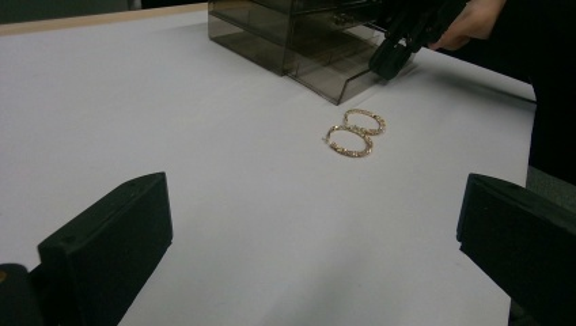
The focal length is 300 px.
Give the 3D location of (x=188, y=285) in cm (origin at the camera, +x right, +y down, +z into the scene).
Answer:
(-5.2, 6.4, 15.4)

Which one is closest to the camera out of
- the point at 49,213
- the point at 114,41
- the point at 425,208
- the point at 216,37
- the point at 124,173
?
the point at 49,213

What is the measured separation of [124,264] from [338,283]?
129mm

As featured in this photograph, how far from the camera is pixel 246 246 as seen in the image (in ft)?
0.579

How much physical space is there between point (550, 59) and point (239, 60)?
0.376 m

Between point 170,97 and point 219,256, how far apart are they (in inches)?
6.94

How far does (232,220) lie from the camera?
0.189m

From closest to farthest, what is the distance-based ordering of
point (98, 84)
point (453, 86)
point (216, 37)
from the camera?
point (98, 84) → point (216, 37) → point (453, 86)

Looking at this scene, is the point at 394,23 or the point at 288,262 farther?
the point at 394,23

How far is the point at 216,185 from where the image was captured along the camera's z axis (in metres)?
0.208

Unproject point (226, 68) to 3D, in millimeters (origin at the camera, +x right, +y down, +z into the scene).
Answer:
(-72, -109, 340)

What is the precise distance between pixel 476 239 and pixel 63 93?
0.318 m

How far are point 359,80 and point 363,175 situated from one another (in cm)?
13.7

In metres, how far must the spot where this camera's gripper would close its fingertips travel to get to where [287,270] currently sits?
0.079

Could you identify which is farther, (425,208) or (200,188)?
(425,208)

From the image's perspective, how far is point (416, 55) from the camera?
1.609 ft

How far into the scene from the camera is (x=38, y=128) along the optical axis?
0.727ft

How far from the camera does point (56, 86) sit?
264mm

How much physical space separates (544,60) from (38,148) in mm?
523

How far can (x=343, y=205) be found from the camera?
0.213 metres

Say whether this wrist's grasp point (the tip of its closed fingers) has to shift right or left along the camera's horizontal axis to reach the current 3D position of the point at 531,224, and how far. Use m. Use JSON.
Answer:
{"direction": "right", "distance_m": 0.044}

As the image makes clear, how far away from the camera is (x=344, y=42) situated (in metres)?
0.421

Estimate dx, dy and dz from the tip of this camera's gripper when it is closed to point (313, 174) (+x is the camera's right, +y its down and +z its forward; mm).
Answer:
(10, 1, 120)

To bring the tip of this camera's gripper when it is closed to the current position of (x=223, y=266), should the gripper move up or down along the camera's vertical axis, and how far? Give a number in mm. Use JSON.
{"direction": "down", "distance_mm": 51}

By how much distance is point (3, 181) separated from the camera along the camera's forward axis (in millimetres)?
182

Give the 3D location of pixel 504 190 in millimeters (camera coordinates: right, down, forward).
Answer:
(54, 7, 73)
